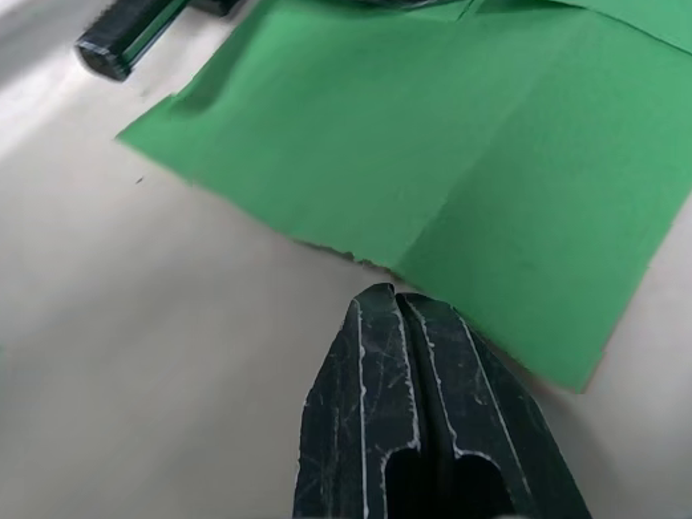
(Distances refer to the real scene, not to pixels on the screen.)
Input: What's the as-the-crow-flies distance from point 81,100 to point 513,402? Roughly is fine.
Output: Around 18cm.
Input: Tell me the distance from the viewpoint to point 456,255. Roughly is fine.
Output: Approximately 10cm.
Input: Distance, point 537,21 to point 456,255? Roughly is fine.
Output: Approximately 6cm.
Input: What is the direct line distance between point 466,219 and point 541,417? Roughly is fine.
Output: approx 5cm
Input: Camera-to-point 466,219 range? Roughly is fine.
Output: The camera is 10cm from point 466,219.
Input: Do you think point 81,100 or point 541,417 is closer to the camera?
Output: Point 541,417, by the look of it.
Input: From where this photo was taken, how far away is point 513,402? Roughly is fine.
Output: Looks like 7cm.
